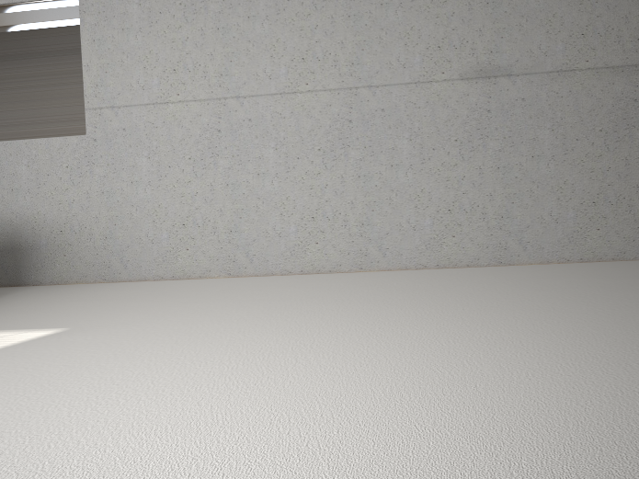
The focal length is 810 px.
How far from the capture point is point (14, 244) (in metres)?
5.61

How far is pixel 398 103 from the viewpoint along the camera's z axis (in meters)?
5.15

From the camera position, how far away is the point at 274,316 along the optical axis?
373 cm

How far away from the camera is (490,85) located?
506cm

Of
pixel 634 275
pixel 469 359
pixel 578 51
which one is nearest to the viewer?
pixel 469 359

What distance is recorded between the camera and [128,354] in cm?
308

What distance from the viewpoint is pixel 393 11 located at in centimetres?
511

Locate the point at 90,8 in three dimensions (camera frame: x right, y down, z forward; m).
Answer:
(-1.56, -1.57, 5.40)

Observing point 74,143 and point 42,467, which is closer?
point 42,467

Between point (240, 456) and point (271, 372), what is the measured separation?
2.57ft

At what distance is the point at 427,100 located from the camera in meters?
5.12

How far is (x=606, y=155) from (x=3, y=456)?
160 inches

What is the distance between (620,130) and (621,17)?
27.2 inches

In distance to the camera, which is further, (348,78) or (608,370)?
(348,78)

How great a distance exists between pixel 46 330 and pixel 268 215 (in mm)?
1934

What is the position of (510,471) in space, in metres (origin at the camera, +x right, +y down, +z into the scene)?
(0.38, 0.46, 1.69)

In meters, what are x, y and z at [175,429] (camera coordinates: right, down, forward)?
(-0.37, 0.48, 2.10)

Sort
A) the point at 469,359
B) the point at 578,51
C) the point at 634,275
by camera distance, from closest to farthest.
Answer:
1. the point at 469,359
2. the point at 634,275
3. the point at 578,51

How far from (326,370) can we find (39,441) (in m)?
0.93

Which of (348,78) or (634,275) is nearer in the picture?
(634,275)

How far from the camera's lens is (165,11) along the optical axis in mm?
5326

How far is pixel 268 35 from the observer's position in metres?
5.24

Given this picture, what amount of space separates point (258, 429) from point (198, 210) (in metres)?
3.47
